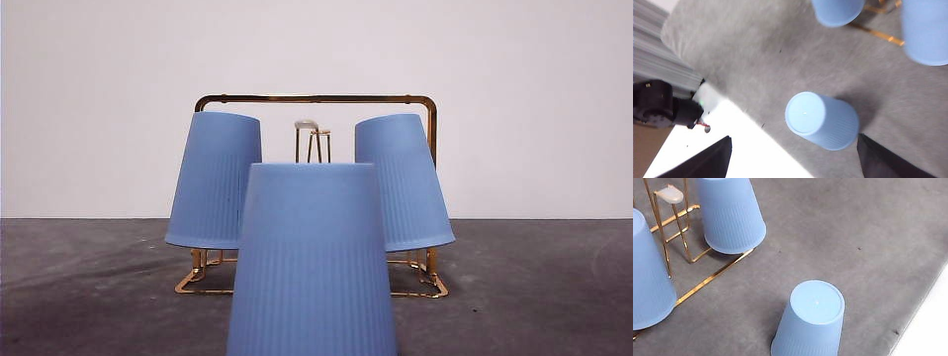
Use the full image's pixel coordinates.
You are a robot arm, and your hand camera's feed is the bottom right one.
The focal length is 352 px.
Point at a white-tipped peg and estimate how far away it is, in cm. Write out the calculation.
Pixel: (671, 193)
Edge pixels: (661, 189), (682, 201)
Size in pixels = √((682 - 661)² + (201 - 189)²) = 24 px
Real size ≈ 2.6 cm
Depth = focal length · real size / size in pixels = 352 · 2.6 / 24 = 38.1 cm
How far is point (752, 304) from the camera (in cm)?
47.5
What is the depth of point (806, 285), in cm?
34.4
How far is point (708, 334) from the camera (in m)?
0.437
